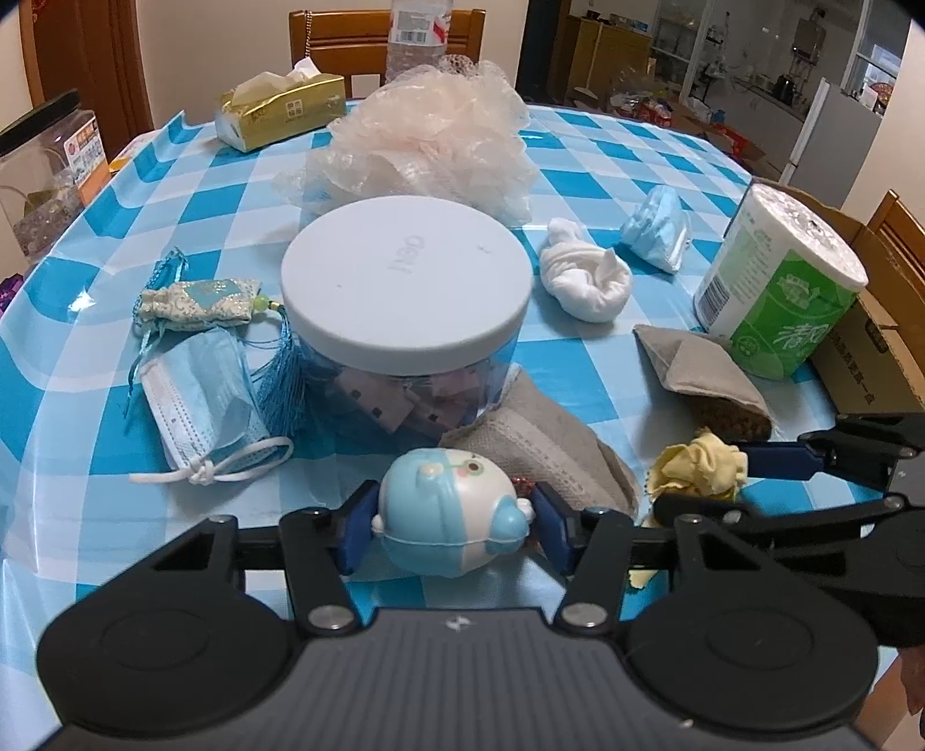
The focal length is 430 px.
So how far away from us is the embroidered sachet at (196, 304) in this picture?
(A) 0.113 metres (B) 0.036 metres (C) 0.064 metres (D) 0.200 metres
D
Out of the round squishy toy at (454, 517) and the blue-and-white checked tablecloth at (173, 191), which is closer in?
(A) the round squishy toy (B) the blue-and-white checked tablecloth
A
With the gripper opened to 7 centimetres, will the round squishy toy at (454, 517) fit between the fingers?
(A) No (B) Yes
B
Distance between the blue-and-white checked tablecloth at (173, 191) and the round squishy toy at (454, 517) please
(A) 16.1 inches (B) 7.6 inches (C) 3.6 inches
A
